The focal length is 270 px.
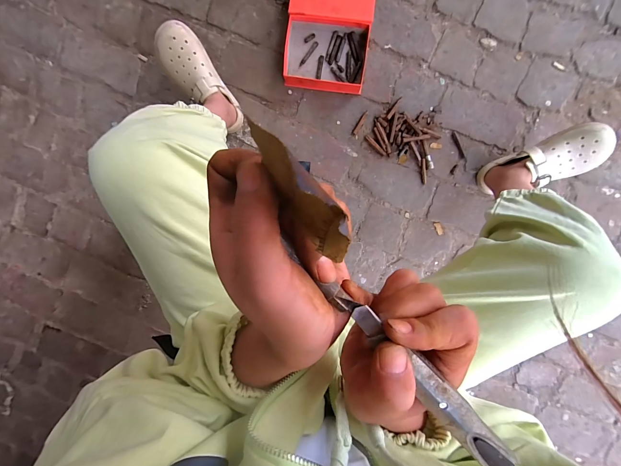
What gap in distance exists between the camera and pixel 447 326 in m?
0.141

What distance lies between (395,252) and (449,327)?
0.671m

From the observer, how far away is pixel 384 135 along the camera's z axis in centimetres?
74.3

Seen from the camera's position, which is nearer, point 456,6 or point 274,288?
point 274,288

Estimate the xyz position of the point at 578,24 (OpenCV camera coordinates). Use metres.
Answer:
(0.688, -0.533, 0.696)

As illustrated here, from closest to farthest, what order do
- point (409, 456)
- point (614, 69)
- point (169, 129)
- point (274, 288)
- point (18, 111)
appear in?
point (274, 288) → point (409, 456) → point (169, 129) → point (614, 69) → point (18, 111)

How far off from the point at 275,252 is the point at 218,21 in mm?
873

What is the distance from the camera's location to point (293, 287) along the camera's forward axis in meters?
0.128

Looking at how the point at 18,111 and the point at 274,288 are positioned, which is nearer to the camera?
the point at 274,288

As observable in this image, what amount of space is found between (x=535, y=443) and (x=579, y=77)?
906 millimetres

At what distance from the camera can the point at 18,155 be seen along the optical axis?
2.714 ft

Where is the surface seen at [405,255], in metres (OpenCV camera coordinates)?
(0.276, 0.065, 0.788)

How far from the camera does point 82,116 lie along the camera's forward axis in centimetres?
79.6

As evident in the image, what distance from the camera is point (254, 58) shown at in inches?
29.46

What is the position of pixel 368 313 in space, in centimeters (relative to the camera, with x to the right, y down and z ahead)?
(3.2, 4.4, 14.8)

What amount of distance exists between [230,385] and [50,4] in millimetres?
1129

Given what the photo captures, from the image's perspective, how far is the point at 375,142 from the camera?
748mm

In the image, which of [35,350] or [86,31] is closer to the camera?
[86,31]

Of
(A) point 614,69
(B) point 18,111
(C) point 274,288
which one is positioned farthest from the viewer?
(B) point 18,111

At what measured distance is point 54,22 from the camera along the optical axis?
752 millimetres

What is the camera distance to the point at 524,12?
0.700 m

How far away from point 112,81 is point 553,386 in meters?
1.560

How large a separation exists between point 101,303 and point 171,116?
2.448ft
